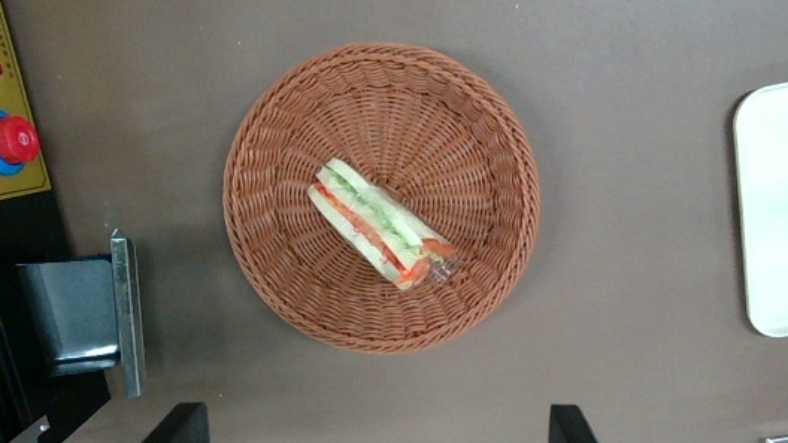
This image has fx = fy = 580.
breadth of the basket (millimetres):
291
real distance the metal bracket seen at [87, 316] to the basket seen at [266, 236] (millimetres):
186
